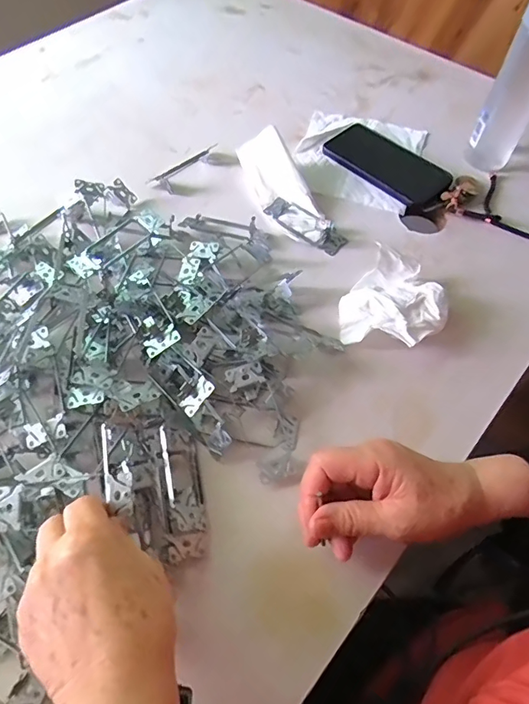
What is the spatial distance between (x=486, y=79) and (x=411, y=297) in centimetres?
42.1

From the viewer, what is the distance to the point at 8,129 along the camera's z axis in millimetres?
640

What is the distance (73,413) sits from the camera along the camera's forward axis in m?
0.393

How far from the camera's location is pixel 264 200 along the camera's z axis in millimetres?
556

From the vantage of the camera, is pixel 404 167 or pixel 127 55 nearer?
pixel 404 167

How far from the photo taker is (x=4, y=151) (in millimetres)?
618

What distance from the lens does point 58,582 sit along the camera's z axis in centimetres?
24.7

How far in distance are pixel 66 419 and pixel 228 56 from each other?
63.4cm

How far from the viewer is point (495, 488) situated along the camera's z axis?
1.069 ft

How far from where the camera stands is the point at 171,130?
0.632 m

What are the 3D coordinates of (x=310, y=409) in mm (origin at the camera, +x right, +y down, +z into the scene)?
(43, 53, 422)

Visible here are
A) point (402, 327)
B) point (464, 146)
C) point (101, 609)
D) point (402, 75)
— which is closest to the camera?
point (101, 609)

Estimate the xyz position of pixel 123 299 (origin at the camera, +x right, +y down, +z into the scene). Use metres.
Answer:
(-0.135, -0.050, 0.435)

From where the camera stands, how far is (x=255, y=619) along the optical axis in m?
0.338

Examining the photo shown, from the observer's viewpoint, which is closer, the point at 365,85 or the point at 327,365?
the point at 327,365

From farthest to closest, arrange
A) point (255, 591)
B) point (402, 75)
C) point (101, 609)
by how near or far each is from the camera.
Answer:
point (402, 75) > point (255, 591) > point (101, 609)

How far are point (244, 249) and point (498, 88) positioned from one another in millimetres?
400

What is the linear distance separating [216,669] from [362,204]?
0.493 meters

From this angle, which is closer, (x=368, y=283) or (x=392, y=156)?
(x=368, y=283)

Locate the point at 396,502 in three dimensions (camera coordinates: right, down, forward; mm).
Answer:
(94, 107, 323)

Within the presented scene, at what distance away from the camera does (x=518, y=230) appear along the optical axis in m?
0.518

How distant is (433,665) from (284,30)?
892mm
